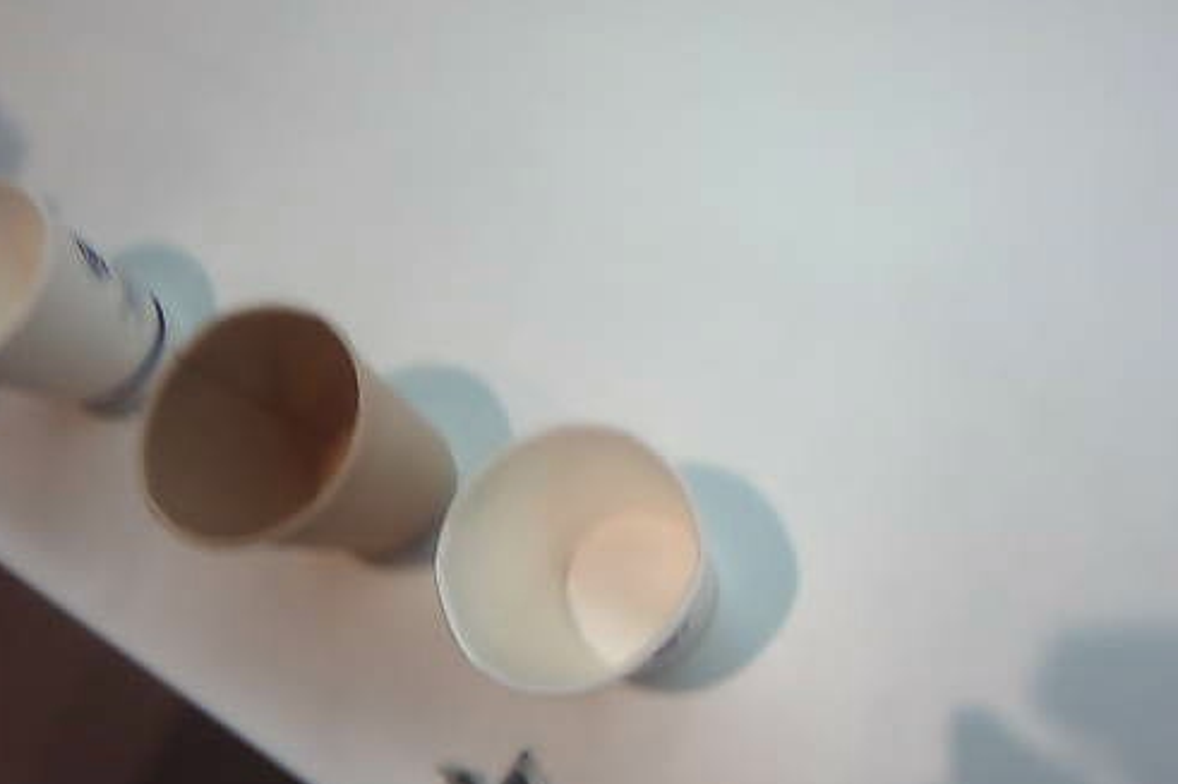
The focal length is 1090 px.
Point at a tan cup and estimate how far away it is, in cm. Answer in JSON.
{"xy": [279, 437], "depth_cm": 38.3}
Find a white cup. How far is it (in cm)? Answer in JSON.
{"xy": [577, 586], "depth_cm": 37.5}
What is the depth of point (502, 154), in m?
0.44
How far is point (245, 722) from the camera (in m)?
0.39
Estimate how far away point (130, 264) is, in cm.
47.5
